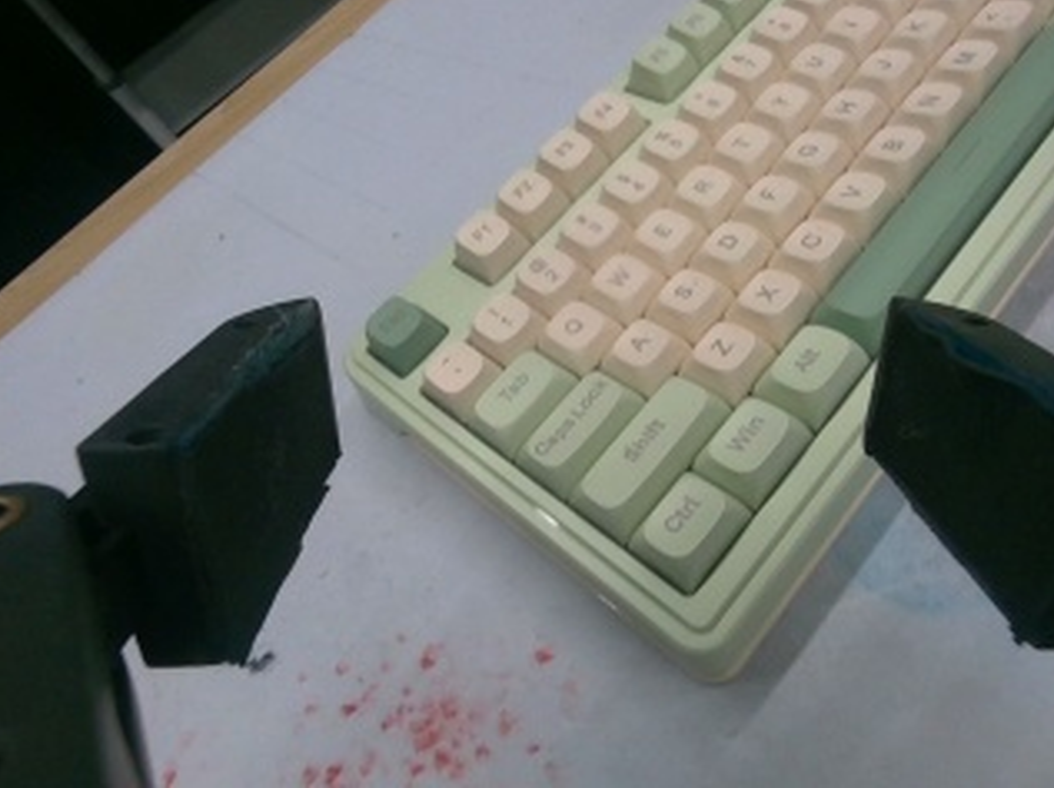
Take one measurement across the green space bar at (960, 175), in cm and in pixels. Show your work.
True size ~ 1.6 cm
Edge pixels: (939, 158), (991, 199)
Size in the image = sqrt((991 - 939)**2 + (199 - 158)**2) = 66 px
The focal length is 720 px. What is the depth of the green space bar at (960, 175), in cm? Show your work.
Depth = focal length * true size / size in the image = 720 * 1.6 / 66 = 17.5 cm
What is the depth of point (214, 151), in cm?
42.8
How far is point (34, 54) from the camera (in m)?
1.310
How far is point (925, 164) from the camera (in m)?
0.190
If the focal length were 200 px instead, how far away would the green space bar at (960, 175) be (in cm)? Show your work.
Depth = focal length * true size / size in the image = 200 * 1.6 / 66 = 4.8 cm
